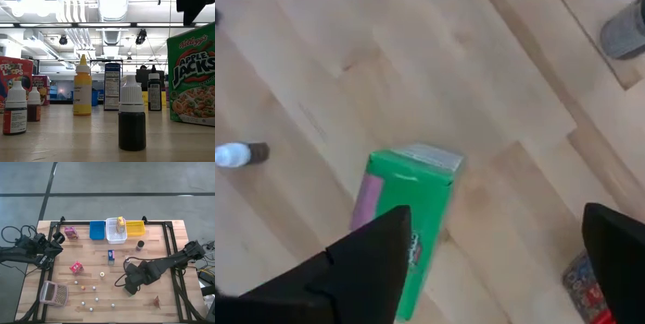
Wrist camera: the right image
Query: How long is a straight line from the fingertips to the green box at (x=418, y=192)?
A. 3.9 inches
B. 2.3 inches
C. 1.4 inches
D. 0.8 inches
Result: B.
